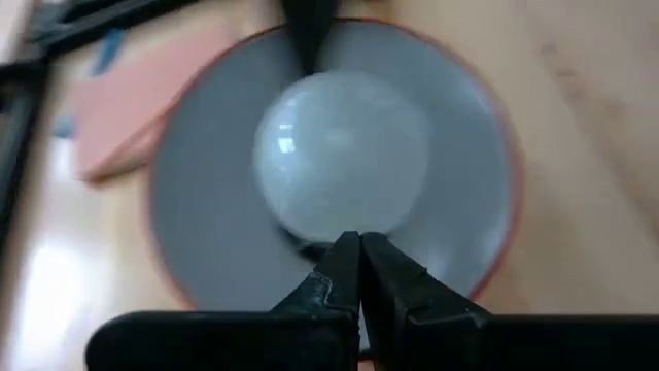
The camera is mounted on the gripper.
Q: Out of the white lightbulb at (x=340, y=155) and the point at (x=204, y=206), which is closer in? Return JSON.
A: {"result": "white lightbulb at (x=340, y=155)"}
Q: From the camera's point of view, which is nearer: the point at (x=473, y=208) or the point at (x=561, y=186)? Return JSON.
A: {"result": "point at (x=473, y=208)"}
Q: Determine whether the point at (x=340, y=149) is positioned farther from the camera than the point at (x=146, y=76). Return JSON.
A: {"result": false}
